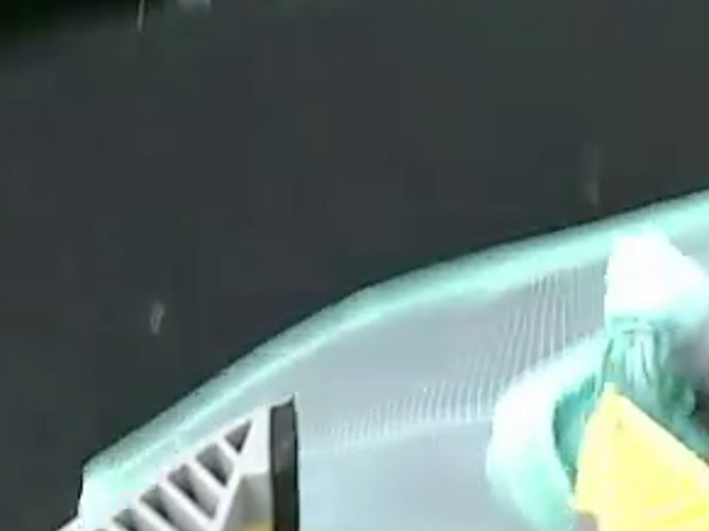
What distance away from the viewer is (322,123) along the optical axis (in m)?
0.438

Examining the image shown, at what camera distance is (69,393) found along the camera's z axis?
358 mm

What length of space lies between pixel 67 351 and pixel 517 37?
232 millimetres

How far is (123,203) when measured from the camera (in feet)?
1.345

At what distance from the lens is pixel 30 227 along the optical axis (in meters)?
0.401

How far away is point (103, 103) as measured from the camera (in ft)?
1.448

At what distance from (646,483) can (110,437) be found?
10.41 inches

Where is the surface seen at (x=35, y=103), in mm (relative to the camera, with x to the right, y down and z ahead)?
(-127, -65, 440)

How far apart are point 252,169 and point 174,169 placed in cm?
3.0

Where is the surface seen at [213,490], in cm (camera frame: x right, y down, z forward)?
(-1.4, 2.2, 10.7)

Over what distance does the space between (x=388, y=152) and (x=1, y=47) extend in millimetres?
170

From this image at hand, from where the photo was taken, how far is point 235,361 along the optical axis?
1.207 feet

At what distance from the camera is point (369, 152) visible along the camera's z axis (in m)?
0.428

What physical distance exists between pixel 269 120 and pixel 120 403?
137 mm

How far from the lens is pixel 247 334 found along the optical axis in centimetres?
37.5

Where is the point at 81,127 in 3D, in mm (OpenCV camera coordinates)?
(-107, -54, 433)

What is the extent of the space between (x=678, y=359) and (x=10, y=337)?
0.880ft

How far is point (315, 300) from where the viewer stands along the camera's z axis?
385 mm
